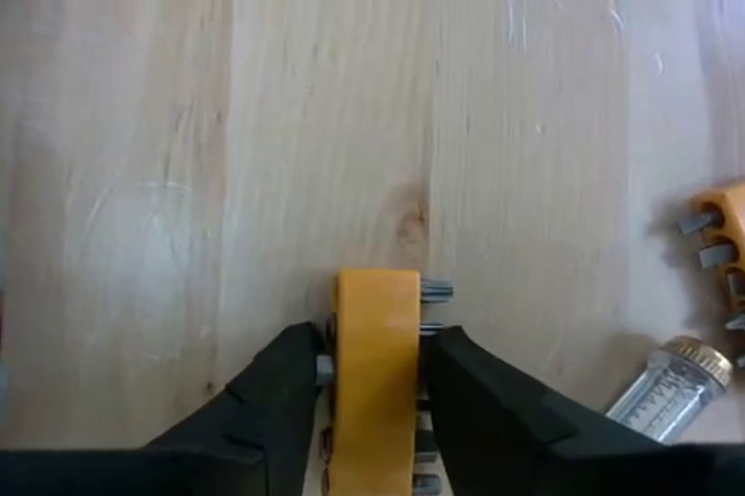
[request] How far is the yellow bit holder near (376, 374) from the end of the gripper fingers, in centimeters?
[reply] 1.2 centimeters
